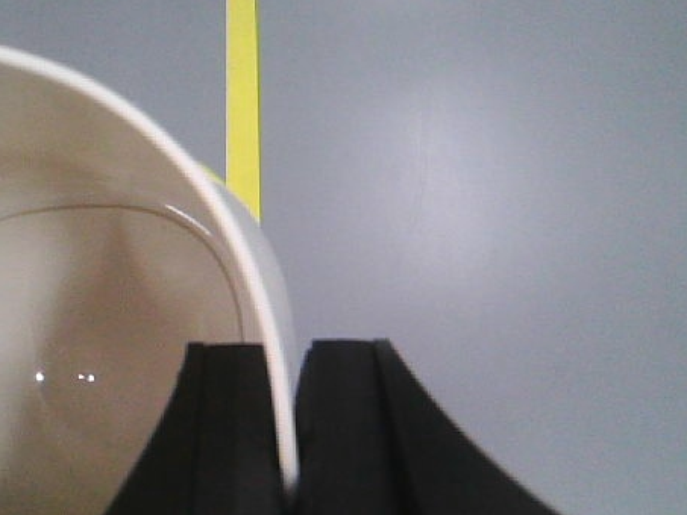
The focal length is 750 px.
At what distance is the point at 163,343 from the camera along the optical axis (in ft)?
0.611

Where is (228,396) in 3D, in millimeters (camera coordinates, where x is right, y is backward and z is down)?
(-15, -98, 18)

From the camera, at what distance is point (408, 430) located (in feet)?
0.294

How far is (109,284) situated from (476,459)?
0.121m

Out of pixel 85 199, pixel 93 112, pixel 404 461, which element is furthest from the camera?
pixel 85 199

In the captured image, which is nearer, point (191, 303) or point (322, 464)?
point (322, 464)

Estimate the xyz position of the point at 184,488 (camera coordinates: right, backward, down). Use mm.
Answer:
(-17, -81, 24)

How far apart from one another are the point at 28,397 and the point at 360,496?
12.3cm

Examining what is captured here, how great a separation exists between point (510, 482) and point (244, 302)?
0.102m

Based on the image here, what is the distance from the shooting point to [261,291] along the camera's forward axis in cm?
11.7

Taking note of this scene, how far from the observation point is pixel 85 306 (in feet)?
0.599

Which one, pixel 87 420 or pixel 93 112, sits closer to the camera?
pixel 93 112

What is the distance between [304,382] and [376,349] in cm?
1.2

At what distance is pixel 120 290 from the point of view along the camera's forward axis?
183mm

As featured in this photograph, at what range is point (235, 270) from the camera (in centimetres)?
17.4

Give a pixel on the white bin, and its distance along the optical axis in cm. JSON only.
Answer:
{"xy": [32, 309], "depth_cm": 17.8}

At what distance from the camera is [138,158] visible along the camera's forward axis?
5.60 inches

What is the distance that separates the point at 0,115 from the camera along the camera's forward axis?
0.134 meters
